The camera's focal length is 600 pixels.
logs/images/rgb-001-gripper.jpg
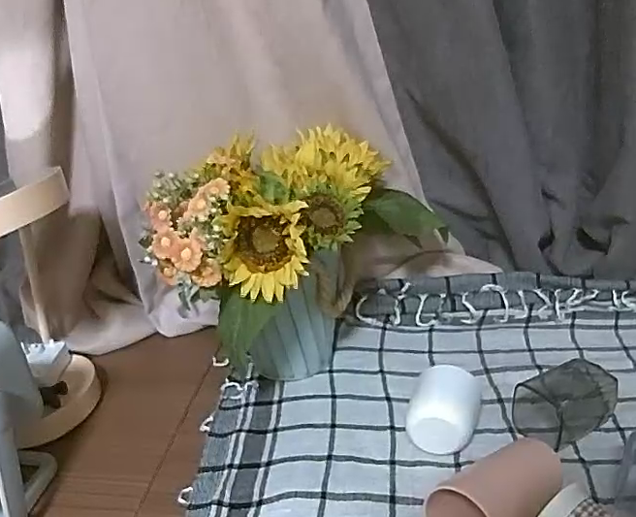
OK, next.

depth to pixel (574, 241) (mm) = 731
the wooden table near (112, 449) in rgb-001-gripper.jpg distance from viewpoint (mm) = 598
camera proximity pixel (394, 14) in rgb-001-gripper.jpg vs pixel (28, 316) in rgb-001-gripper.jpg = pixel (394, 14) in rgb-001-gripper.jpg
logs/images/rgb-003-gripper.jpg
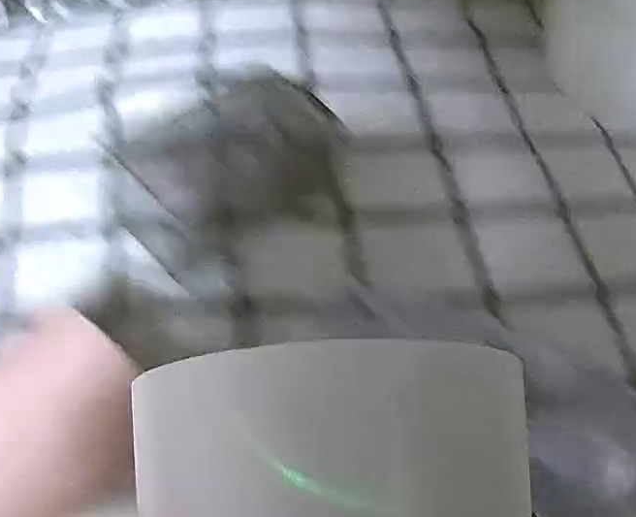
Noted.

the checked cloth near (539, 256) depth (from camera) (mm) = 283
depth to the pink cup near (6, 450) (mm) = 156
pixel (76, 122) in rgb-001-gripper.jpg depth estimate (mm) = 767
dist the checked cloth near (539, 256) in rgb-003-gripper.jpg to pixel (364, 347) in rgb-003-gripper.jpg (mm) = 232
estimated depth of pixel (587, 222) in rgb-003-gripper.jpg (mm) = 299
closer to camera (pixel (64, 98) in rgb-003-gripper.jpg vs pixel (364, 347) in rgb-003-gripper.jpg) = pixel (364, 347) in rgb-003-gripper.jpg
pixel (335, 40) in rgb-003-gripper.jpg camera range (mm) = 379
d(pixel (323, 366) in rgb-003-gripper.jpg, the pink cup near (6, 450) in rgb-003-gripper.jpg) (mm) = 131
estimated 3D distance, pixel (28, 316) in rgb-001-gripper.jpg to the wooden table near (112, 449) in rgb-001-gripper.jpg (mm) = 308
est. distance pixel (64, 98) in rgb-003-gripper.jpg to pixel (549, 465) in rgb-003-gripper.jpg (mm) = 330
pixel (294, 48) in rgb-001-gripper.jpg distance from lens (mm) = 672
